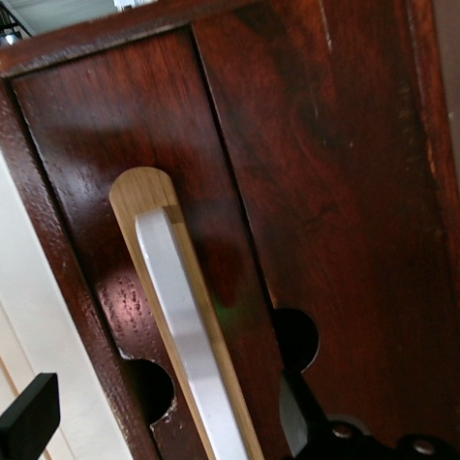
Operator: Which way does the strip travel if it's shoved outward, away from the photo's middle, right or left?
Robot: left
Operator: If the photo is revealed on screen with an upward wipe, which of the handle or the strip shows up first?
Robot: the handle
